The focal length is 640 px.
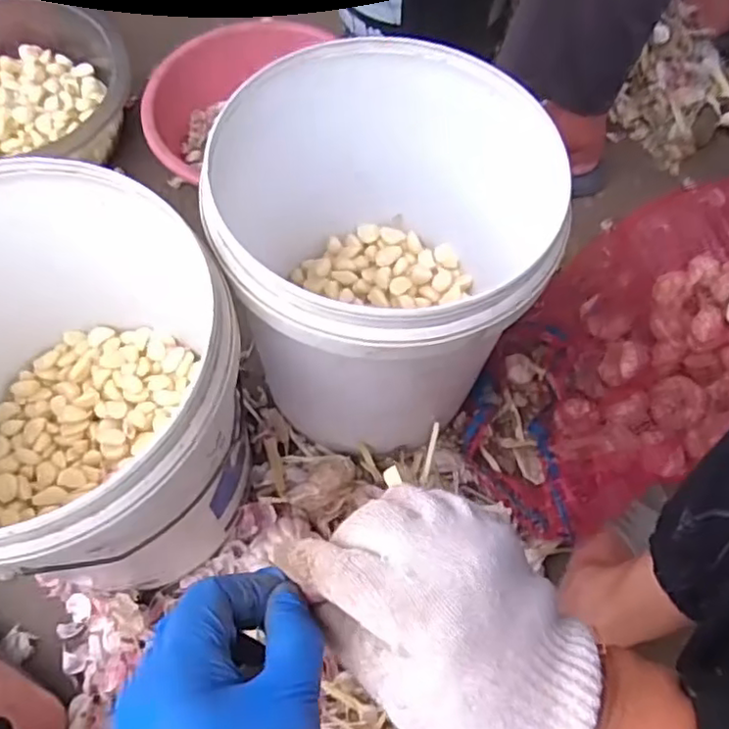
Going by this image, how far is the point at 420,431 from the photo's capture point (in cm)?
72.0

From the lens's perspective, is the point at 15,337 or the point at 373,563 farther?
the point at 15,337

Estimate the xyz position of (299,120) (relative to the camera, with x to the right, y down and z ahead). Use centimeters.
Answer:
(-6.4, -23.8, 62.7)

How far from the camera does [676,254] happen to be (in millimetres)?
808

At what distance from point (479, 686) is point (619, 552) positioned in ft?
1.618

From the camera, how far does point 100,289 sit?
27.07 inches

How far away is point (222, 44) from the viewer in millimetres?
951

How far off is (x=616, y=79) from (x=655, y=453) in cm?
44.7

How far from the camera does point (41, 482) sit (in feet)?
2.154

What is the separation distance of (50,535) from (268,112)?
413 millimetres

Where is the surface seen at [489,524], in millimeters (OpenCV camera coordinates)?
(58, 74, 298)

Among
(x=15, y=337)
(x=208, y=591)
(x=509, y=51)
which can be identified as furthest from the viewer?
(x=509, y=51)

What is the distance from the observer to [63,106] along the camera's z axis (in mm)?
932

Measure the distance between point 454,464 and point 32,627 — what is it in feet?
1.629

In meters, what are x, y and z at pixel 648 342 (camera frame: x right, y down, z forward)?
(0.361, -0.028, 0.819)

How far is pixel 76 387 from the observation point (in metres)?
0.691

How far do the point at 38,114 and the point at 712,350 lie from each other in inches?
37.65

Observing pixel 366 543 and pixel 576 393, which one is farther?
pixel 576 393

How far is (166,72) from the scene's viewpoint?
3.029ft

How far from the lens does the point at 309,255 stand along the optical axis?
804mm

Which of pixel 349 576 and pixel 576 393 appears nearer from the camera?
pixel 349 576

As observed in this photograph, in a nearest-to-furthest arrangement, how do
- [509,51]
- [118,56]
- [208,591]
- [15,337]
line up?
[208,591]
[15,337]
[509,51]
[118,56]

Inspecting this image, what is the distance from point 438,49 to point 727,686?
535mm
